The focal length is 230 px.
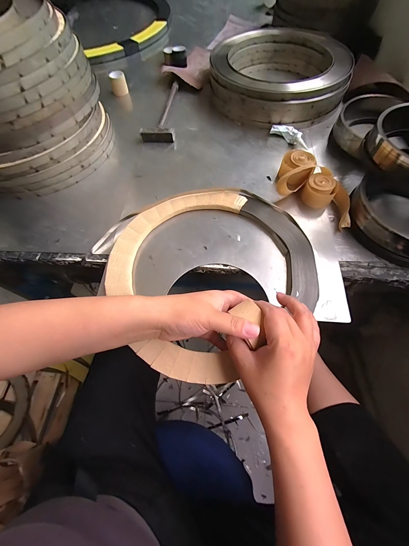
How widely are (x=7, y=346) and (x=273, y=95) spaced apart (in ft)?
1.959

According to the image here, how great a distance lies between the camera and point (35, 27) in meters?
0.303

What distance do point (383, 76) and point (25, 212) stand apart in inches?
31.12

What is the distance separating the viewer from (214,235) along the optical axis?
38.1 cm

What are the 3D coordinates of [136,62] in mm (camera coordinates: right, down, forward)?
(-213, -663, 719)

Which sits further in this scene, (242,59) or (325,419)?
(242,59)

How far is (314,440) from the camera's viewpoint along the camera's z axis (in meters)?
0.228

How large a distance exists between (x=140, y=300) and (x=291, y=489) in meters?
0.230

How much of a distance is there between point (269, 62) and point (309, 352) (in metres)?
0.781

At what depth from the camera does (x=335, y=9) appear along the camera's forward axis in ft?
2.021

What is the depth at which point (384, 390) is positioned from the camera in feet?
2.565

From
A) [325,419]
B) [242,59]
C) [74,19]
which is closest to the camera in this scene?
[325,419]

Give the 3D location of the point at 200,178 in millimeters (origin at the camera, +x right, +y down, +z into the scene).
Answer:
(-9, -183, 443)

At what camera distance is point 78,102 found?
0.396m

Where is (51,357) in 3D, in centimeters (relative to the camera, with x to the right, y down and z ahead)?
(-16.4, 9.1, 24.5)

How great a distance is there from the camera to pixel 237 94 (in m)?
0.485

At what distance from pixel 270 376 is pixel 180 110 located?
0.620m

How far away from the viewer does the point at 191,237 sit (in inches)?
15.02

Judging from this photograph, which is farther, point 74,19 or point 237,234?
point 74,19

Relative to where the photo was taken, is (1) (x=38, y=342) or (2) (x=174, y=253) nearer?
(1) (x=38, y=342)

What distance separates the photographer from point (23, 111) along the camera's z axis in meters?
0.339

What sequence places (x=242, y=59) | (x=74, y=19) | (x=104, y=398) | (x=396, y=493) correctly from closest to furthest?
1. (x=396, y=493)
2. (x=104, y=398)
3. (x=242, y=59)
4. (x=74, y=19)

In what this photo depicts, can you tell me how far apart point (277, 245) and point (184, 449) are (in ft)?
1.512
